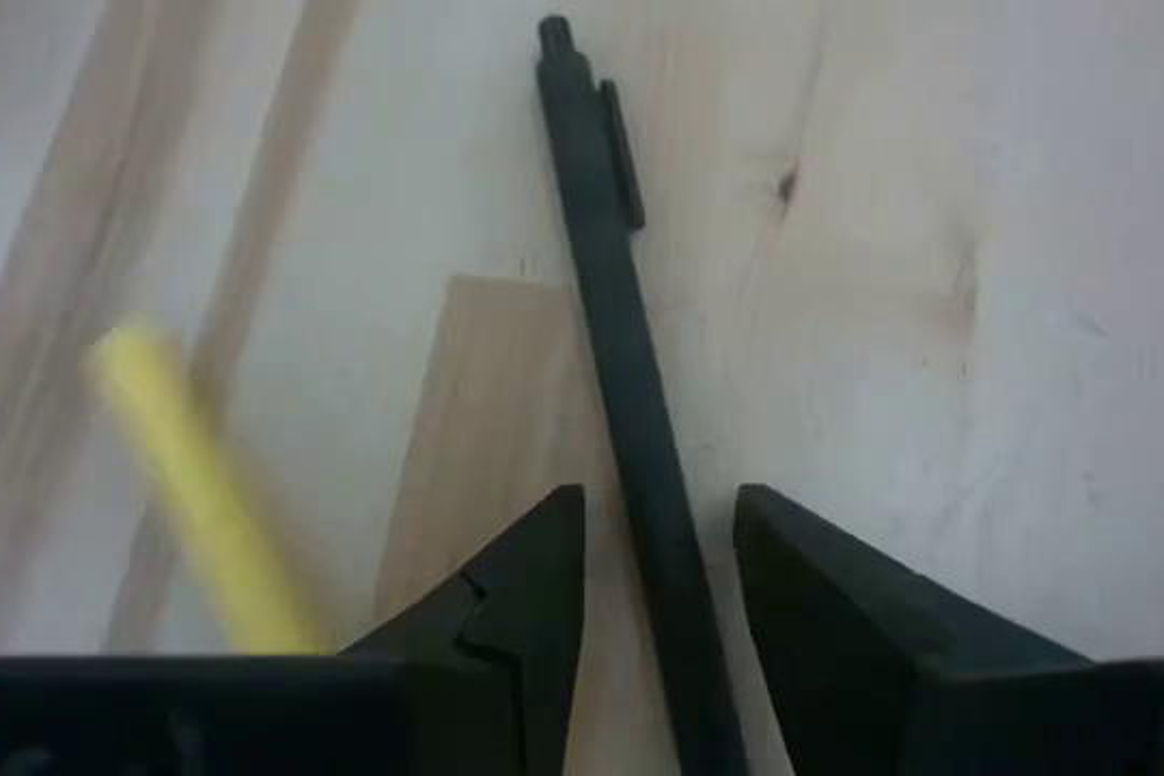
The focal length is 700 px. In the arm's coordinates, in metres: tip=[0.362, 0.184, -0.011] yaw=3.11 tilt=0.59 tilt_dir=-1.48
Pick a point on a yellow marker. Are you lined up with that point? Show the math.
Yellow marker: pixel (197, 488)
Spot straight below the gripper: (665, 515)
Gap right in the image ≈ -0.075 m
Gap up in the image ≈ 0.004 m
Image right, in the arm's axes = (cos(yaw), sin(yaw)) = (cos(3.11), sin(3.11)) = (-1.000, 0.032)
Image up, in the arm's axes = (-sin(yaw), cos(yaw)) = (-0.032, -1.000)
Move = gap right * image right + gap up * image up = -0.075 * (-1.000, 0.032) + 0.004 * (-0.032, -1.000) = (0.075, -0.006) m
Target = tip + move = (0.362, 0.184) + (0.075, -0.006) = (0.437, 0.178) m
Length of the move = sqrt(0.075^2 + (-0.006)^2) = 0.075 m
Lined up (within 0.02 m)? 0.075 >= 0.02, so no
